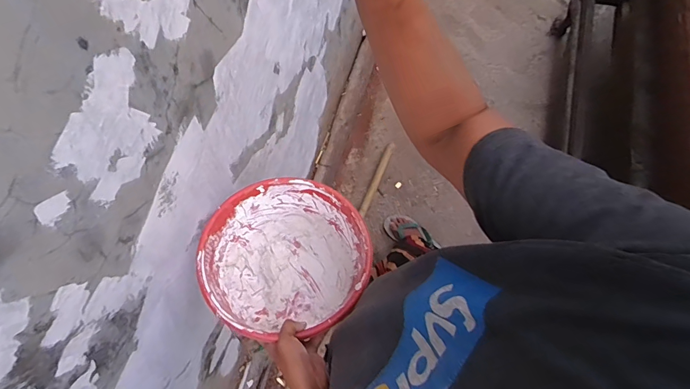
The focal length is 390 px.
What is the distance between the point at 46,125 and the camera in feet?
1.014

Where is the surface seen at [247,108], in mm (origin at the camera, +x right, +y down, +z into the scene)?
(-174, -153, 690)

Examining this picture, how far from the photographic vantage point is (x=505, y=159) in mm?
294

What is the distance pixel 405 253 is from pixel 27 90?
2.150 ft

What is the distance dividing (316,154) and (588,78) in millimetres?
969

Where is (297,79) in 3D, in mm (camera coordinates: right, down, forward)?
(-113, -273, 923)

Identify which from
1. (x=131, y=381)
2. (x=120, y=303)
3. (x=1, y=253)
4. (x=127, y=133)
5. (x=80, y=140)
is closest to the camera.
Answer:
(x=1, y=253)

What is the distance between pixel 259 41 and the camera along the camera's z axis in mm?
646

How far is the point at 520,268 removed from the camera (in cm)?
24.8

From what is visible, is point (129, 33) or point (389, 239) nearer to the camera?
point (129, 33)

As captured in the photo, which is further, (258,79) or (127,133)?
(258,79)

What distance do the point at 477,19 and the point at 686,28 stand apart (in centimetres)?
95.8

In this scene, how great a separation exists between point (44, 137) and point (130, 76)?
4.10 inches

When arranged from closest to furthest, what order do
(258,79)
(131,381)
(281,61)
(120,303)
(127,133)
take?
(127,133) < (120,303) < (131,381) < (258,79) < (281,61)

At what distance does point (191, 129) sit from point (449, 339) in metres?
0.419

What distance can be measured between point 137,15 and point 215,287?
0.383 m

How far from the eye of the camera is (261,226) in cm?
70.3

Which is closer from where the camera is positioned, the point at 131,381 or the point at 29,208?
the point at 29,208

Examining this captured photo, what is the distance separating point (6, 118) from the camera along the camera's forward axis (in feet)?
0.903

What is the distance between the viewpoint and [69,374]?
43.6 cm

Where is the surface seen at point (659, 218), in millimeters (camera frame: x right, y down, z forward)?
(170, 13, 210)

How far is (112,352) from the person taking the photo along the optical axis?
19.88 inches

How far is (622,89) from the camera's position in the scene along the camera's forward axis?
111.5 cm
